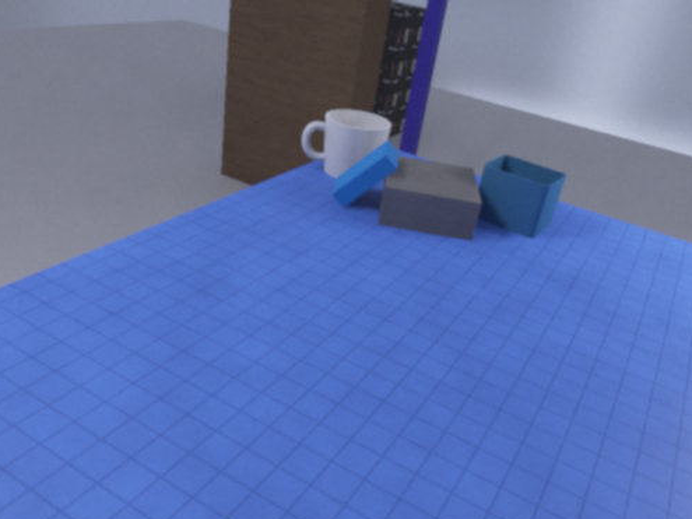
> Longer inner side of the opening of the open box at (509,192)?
77 mm.
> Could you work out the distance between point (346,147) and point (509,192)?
206 mm.
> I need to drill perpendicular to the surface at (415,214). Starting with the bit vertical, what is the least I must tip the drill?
90 degrees.
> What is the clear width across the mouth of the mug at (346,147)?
77 mm.
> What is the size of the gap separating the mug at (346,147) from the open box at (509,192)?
132 mm.
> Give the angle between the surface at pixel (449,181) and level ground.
0 degrees.
